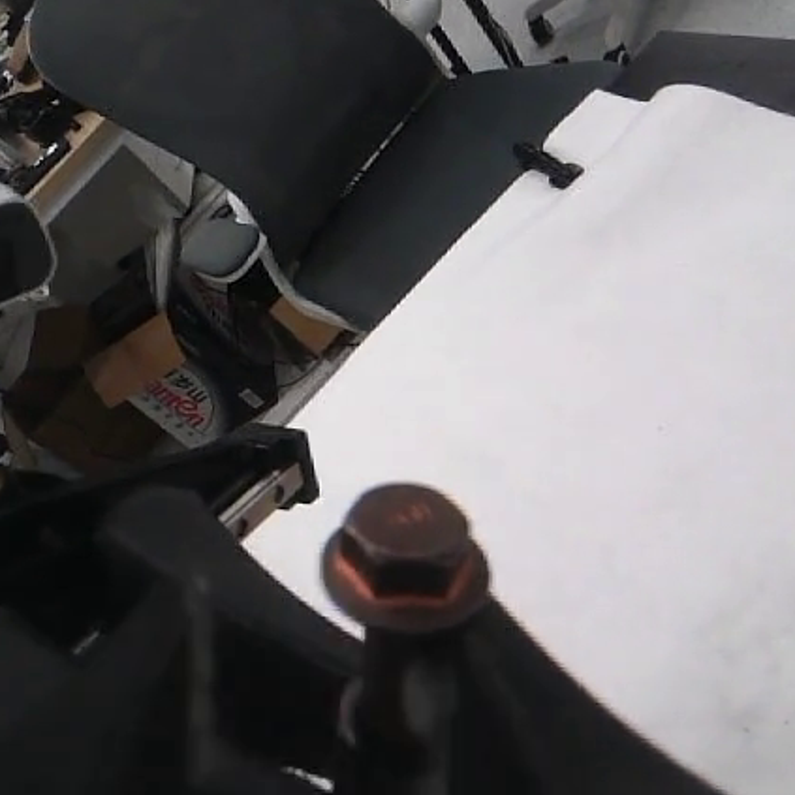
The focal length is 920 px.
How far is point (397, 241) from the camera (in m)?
1.39
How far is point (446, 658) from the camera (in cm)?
10.4
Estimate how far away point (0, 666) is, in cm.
14.4
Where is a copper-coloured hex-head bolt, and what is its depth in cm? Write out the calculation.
Location: (403, 566)
Opposite edges: (324, 559), (485, 559)
Apparent size = 485 − 324 = 161 px
Physical size ≈ 1.8 cm
Distance = focal length × physical size / apparent size = 920 × 1.8 / 161 = 10.3 cm
